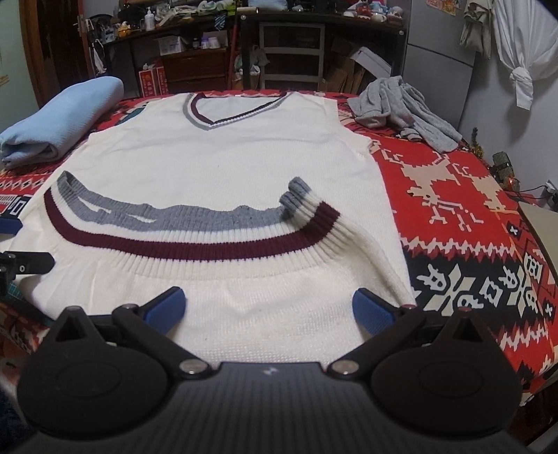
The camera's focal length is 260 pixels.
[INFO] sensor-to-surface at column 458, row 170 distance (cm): 27.5
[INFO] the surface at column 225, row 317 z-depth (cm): 14.5
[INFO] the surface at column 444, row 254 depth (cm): 18.1
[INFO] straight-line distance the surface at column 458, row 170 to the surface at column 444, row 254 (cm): 17.4
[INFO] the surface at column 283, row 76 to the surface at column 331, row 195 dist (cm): 178.6
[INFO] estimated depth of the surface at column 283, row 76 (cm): 165.0
